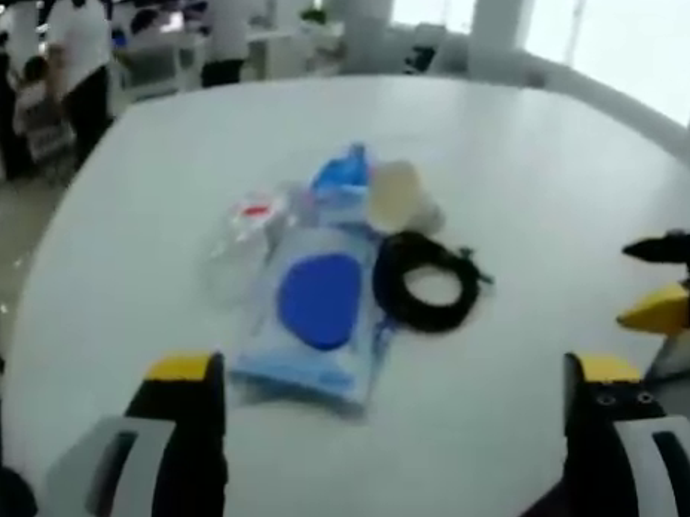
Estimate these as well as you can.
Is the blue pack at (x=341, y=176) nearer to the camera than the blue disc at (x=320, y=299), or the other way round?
The blue disc is in front.

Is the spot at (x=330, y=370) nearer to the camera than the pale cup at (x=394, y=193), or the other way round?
The spot at (x=330, y=370) is in front.

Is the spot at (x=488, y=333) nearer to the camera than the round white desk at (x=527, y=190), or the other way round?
The spot at (x=488, y=333) is in front.

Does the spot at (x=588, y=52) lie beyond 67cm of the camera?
Yep.

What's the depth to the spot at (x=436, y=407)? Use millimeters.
Around 217mm.

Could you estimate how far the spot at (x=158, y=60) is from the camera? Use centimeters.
Maybe 160.7cm.

